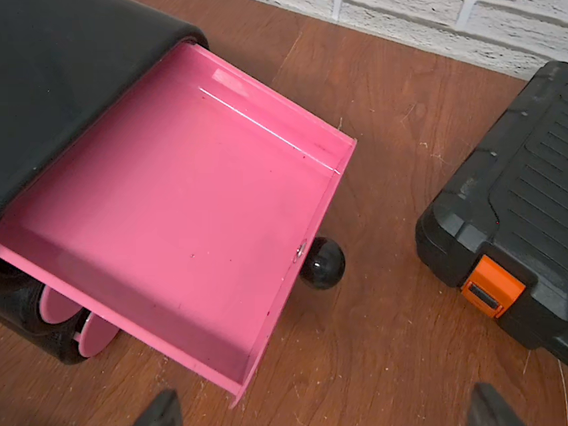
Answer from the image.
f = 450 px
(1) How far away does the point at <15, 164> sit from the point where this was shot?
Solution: 0.238 m
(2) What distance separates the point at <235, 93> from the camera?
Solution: 0.321 m
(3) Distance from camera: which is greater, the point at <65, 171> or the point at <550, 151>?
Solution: the point at <550, 151>
